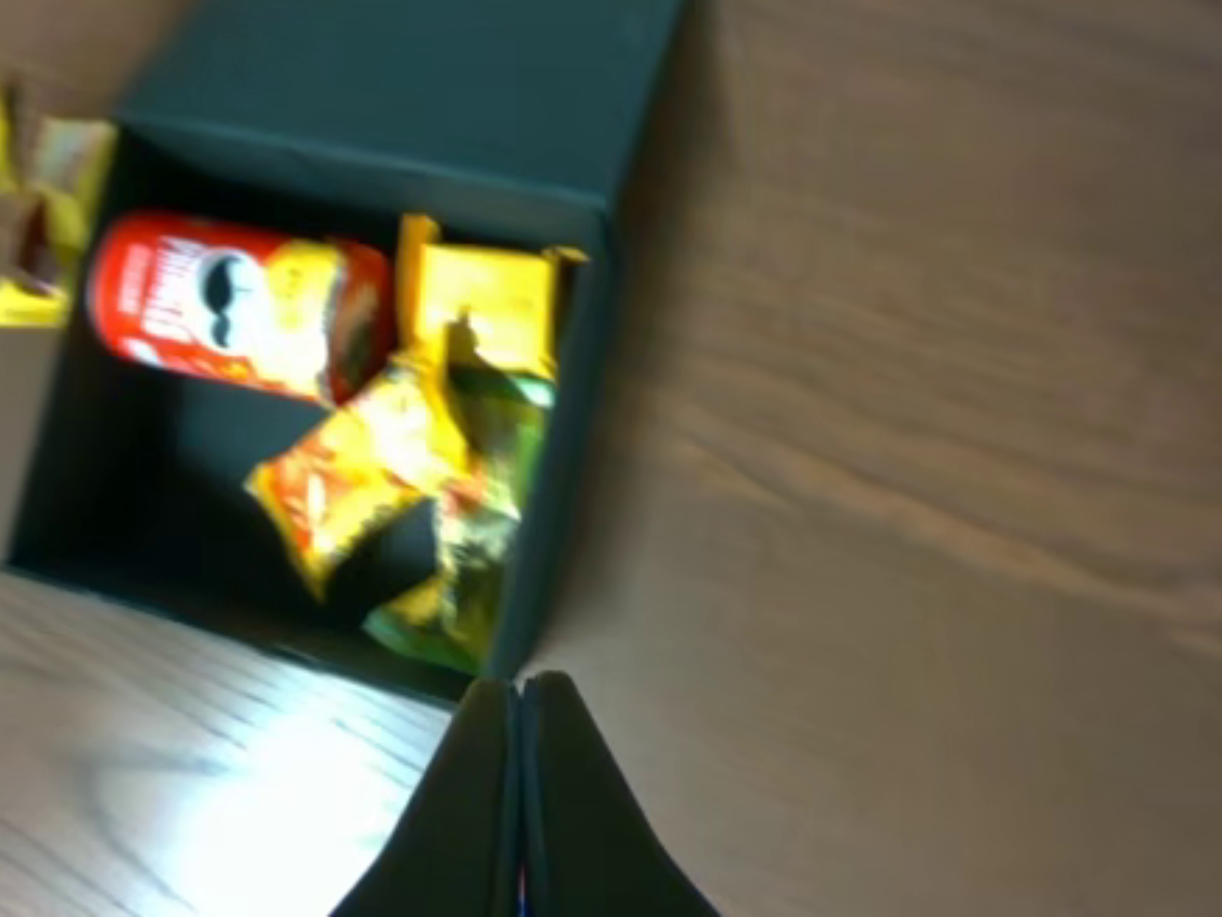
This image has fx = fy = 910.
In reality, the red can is 0.061 m wide.
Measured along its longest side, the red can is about 0.120 m.
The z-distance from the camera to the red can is 0.343 m.
